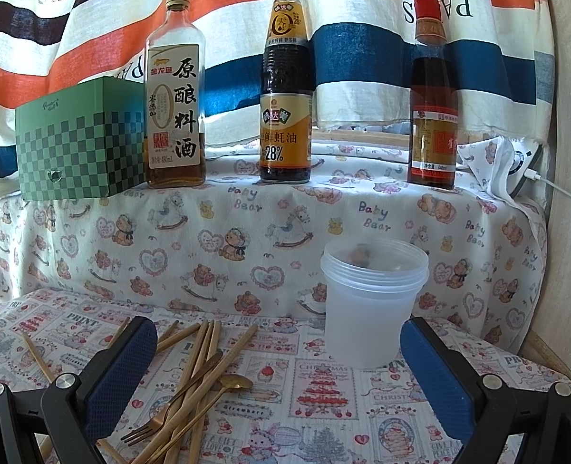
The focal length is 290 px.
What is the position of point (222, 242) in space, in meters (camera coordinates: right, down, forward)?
(-0.066, 0.011, 0.304)

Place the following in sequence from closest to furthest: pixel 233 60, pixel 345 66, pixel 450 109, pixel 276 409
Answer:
1. pixel 276 409
2. pixel 345 66
3. pixel 450 109
4. pixel 233 60

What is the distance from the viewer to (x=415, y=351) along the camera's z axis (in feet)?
0.30

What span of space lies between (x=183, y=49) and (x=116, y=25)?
0.570ft

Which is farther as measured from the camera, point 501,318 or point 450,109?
point 501,318

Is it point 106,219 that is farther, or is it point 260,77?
point 260,77

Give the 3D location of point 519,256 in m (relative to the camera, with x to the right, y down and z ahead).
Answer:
(0.305, 0.030, 0.288)

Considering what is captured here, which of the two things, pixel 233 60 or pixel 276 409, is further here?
pixel 233 60

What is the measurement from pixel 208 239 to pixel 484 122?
1.140ft

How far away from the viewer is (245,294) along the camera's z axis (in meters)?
0.32

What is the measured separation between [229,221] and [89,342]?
207 mm

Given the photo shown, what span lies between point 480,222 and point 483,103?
14.1 centimetres

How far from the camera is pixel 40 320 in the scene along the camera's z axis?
0.26 m

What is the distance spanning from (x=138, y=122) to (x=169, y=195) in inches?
4.52

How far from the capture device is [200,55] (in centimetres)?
27.0

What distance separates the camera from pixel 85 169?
0.856 ft

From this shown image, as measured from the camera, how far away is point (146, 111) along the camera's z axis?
0.901 ft

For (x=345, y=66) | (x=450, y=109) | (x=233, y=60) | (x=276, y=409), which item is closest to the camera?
(x=276, y=409)

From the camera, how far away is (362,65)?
247 millimetres

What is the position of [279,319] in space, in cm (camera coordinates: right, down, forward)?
(-0.6, 10.0, 32.5)

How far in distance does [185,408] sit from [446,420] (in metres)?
0.18

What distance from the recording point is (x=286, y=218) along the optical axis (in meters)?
0.29

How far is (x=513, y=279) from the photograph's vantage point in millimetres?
300
